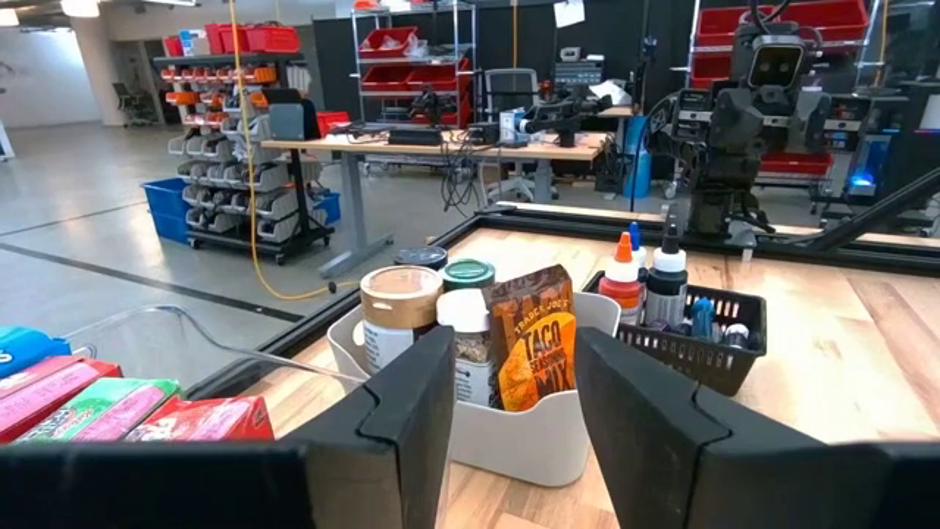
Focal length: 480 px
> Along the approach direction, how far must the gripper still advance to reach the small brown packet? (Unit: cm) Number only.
18.7
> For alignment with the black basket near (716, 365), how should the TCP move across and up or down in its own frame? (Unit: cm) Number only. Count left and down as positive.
[-17.8, 14.2]
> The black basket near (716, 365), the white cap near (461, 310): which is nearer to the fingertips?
white cap
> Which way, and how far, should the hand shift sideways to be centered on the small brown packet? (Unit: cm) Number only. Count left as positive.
-2.6
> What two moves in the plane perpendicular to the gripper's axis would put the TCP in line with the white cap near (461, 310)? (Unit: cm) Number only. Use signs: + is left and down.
[1.8, 7.3]
